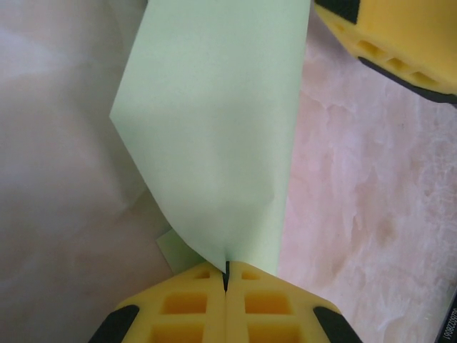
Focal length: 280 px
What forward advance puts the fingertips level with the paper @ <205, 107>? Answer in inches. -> 0.4
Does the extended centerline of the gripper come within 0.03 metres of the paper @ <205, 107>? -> Nope.
